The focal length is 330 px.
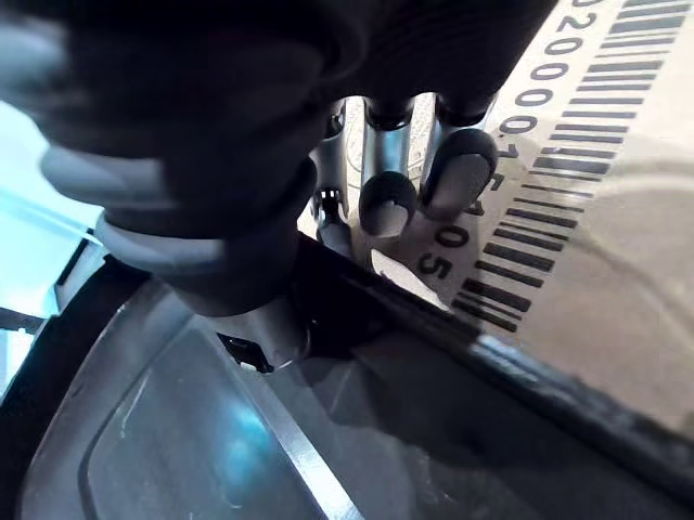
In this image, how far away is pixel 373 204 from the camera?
117 mm

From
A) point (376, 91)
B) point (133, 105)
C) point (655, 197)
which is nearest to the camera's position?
point (133, 105)

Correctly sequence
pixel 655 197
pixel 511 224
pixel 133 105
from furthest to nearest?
1. pixel 511 224
2. pixel 655 197
3. pixel 133 105

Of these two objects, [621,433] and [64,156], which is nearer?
[64,156]

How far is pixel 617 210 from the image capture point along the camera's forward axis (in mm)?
100

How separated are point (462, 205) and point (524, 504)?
0.304ft

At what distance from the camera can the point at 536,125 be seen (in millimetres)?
129

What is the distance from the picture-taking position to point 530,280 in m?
0.111

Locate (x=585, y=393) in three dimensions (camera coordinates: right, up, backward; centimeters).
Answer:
(6.5, -3.2, -8.6)

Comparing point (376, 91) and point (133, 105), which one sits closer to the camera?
point (133, 105)

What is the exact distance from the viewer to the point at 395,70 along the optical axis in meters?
0.066

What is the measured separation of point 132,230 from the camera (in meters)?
0.062

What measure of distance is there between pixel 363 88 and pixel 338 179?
60 mm

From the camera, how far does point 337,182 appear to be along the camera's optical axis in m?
0.130

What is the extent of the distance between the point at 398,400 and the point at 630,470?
0.059 meters

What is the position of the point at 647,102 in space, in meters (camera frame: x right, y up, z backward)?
(0.107, 0.059, -0.111)

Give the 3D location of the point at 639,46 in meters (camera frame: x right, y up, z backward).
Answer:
(0.113, 0.085, -0.119)

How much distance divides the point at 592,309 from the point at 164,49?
0.121 metres

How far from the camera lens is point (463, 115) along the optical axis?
0.096 metres

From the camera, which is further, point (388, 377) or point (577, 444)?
point (388, 377)

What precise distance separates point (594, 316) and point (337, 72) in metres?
0.101

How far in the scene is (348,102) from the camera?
201 mm

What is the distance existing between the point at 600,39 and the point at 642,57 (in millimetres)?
19
